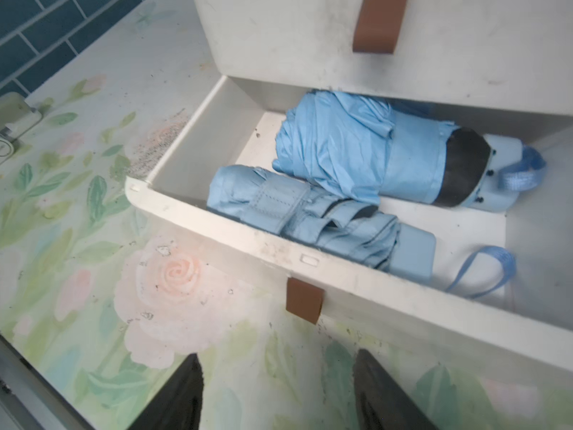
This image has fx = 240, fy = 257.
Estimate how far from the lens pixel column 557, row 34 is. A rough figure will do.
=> approximately 5 inches
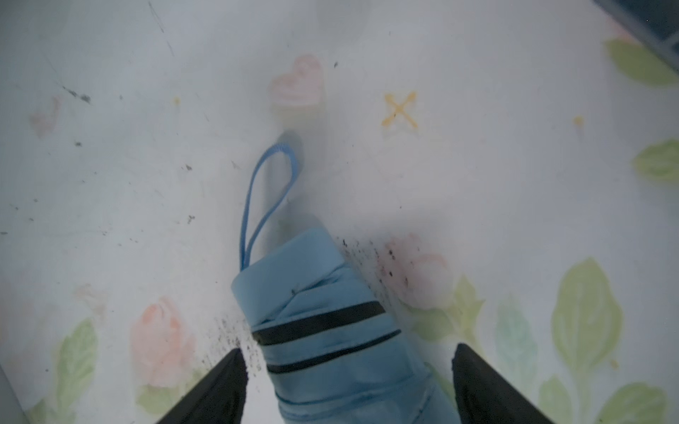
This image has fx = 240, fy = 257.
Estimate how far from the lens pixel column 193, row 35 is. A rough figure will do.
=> approximately 7 inches
